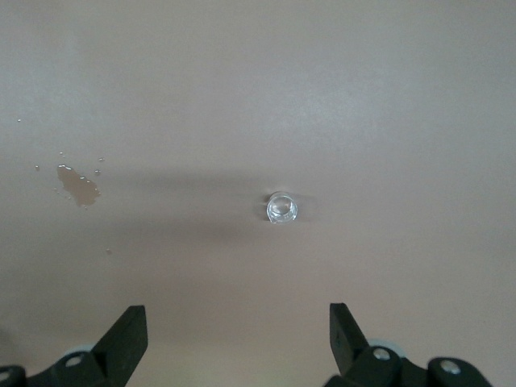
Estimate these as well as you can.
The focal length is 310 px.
[request] Which direction and how far sideways to align the fingertips with the cup @ (282, 210)?
a. left 2.2 inches
b. right 2.2 inches
[reply] b
[request] Compute the distance along the gripper's forward axis from the finger tips to the cup @ (282, 210).
a. 167.2 inches
b. 77.2 inches
c. 16.5 inches
d. 35.7 inches
[reply] c
